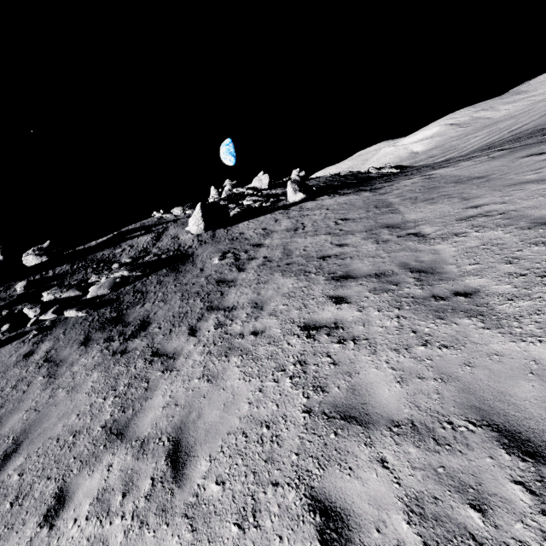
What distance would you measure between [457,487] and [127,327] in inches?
371

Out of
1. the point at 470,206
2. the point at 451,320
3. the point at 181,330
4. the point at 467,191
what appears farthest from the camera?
the point at 467,191

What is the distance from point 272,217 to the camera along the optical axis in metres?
19.5

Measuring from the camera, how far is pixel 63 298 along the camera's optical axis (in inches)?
508

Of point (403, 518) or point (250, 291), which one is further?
point (250, 291)

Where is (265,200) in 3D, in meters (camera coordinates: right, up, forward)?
(-0.71, 7.11, 26.61)

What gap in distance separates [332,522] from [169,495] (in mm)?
2116

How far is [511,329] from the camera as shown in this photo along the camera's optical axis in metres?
3.70

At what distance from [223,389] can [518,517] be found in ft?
13.0

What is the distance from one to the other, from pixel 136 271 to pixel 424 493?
13974 mm

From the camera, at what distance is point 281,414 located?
3881mm

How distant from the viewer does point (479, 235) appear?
21.0ft

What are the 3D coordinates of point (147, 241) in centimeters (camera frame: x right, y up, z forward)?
(-896, 228, 1944)

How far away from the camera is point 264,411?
405 centimetres

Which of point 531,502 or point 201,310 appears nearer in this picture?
point 531,502

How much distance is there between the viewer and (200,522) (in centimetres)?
298

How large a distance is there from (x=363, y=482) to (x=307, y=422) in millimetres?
993

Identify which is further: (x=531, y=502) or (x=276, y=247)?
(x=276, y=247)

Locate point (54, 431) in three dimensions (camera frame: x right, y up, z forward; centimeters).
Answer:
(-443, -320, 552)

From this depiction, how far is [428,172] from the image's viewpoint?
19.9 meters

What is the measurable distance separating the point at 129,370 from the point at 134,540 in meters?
4.18

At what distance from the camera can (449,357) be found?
3.67 metres

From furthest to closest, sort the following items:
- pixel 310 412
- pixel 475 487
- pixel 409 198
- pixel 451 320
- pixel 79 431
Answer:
pixel 409 198, pixel 79 431, pixel 451 320, pixel 310 412, pixel 475 487
